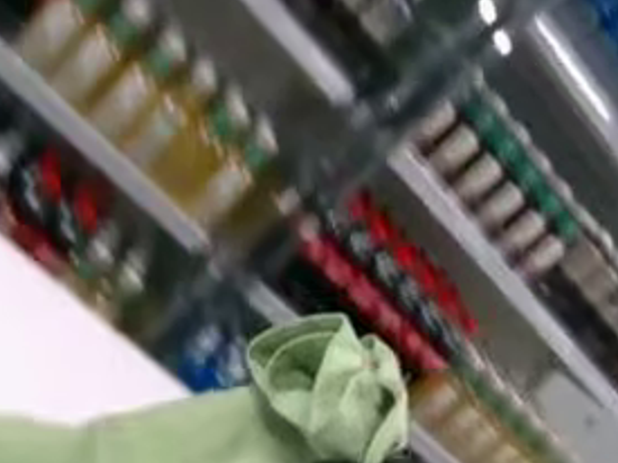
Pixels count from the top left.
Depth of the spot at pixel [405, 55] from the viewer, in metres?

1.249 m from the camera.

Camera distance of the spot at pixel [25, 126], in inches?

Its depth is about 55.4 in.

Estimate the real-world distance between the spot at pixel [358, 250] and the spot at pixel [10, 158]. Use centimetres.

I'd say 63.1 cm.

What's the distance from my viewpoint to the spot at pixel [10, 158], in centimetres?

It's roughly 128.0 cm from the lens.

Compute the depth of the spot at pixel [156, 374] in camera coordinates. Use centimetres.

It's 56.9 cm away.

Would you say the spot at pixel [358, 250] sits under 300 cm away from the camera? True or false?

True.

